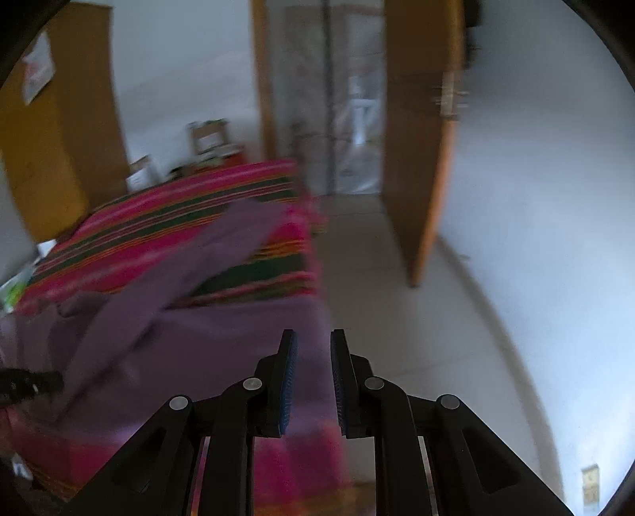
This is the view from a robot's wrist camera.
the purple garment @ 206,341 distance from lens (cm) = 21
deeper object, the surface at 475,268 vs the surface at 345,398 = surface at 475,268
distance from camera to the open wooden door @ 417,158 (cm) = 97
